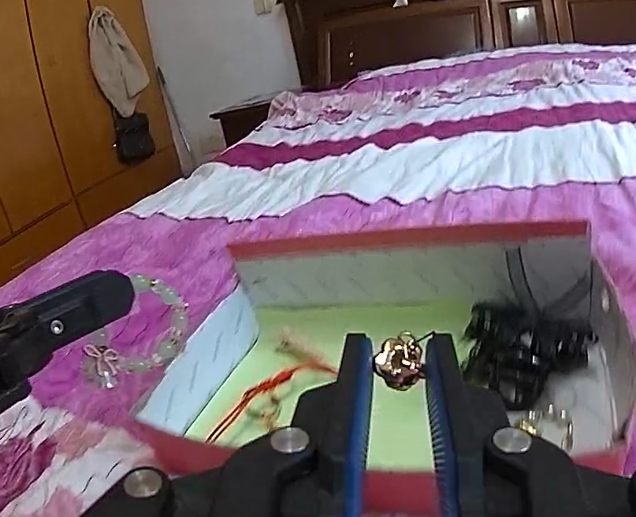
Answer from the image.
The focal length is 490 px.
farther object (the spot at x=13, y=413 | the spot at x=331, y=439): the spot at x=13, y=413
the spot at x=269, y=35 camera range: 2125 mm
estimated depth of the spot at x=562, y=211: 455 mm
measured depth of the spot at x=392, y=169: 693 mm
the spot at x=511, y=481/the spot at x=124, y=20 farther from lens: the spot at x=124, y=20
